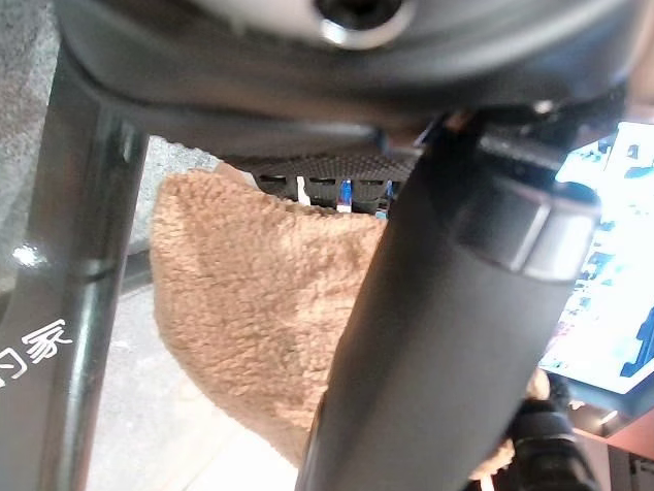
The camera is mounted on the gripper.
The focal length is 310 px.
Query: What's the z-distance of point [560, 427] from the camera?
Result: 11.9cm
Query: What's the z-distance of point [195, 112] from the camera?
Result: 5.9cm
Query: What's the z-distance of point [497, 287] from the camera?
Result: 6.2cm
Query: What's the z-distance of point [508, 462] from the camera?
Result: 12.0cm
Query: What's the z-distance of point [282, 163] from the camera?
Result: 8.3cm
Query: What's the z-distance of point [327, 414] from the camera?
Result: 8.8cm
